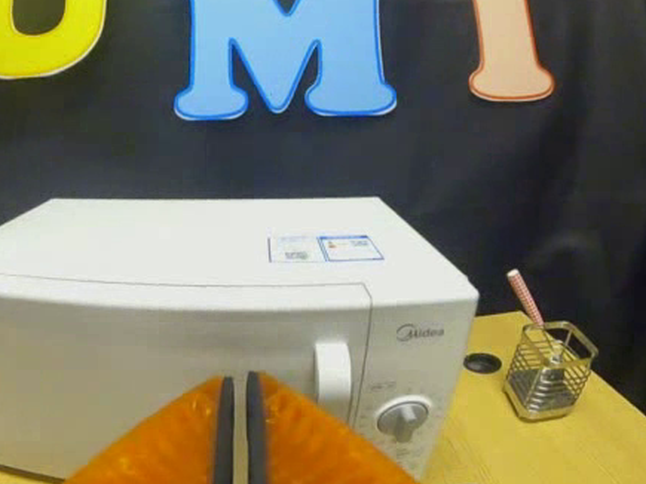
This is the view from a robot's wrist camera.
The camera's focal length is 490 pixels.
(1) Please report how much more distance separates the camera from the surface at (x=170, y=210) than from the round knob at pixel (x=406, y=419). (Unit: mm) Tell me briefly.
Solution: Estimated 153mm.
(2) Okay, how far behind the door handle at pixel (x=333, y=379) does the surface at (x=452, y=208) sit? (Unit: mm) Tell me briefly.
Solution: by 496mm
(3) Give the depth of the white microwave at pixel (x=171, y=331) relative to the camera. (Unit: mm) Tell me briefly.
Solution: About 260mm.
